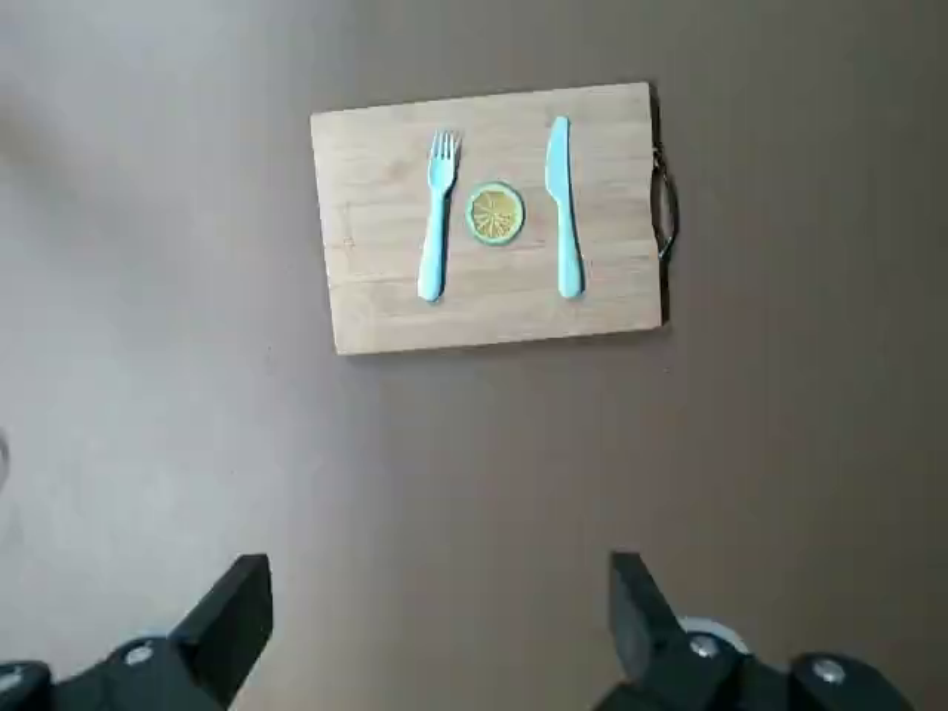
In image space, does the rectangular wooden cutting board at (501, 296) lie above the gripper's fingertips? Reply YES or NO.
YES.
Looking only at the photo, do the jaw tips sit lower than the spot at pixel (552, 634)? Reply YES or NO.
NO.
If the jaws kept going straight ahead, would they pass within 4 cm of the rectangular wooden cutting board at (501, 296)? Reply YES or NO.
NO
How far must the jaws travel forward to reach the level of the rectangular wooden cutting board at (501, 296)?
I'd say 0.435 m.
